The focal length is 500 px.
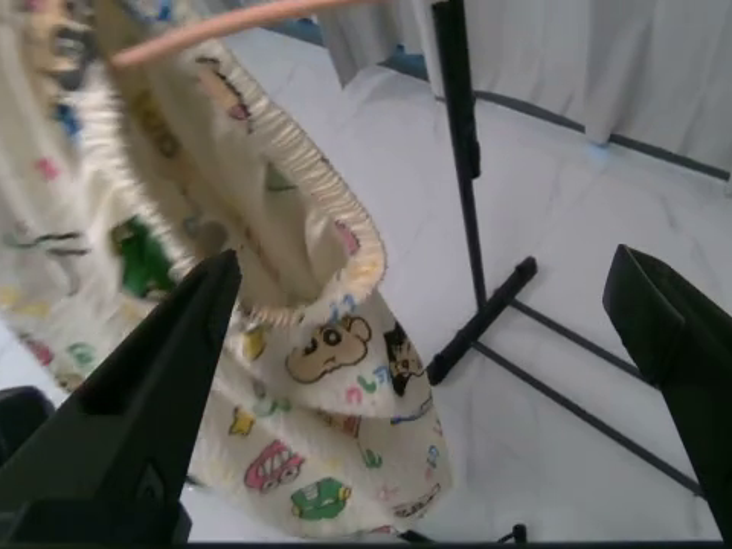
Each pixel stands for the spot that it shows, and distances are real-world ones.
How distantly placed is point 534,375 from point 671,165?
73.7 cm

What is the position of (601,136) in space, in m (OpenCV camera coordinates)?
(0.676, -0.396, 1.380)

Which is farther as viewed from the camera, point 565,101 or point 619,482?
point 565,101

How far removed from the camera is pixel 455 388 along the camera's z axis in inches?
43.29

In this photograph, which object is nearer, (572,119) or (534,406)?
(534,406)

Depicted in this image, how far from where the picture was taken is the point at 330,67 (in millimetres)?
2062

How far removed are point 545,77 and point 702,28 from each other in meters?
0.450

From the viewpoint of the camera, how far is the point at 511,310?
3.873 feet

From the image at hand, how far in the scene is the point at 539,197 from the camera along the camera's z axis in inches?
53.99

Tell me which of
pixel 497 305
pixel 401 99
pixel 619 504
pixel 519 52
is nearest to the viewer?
pixel 619 504

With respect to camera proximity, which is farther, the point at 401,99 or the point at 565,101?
the point at 401,99

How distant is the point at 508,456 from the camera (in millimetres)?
982

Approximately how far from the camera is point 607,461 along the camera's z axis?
3.044ft

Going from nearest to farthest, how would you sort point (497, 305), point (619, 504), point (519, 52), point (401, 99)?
point (619, 504)
point (497, 305)
point (519, 52)
point (401, 99)

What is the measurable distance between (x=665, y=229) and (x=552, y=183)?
0.324 m

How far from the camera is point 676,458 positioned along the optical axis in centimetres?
89.9

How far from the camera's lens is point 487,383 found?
1087 millimetres

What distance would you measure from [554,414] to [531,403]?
1.99 inches

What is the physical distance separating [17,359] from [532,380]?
1.421 m

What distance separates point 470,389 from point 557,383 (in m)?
0.187

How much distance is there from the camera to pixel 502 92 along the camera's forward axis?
161.7cm

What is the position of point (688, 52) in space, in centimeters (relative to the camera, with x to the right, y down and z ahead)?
(77.8, -53.6, 114.3)

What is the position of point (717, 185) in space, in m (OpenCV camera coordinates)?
(0.913, -0.232, 1.228)
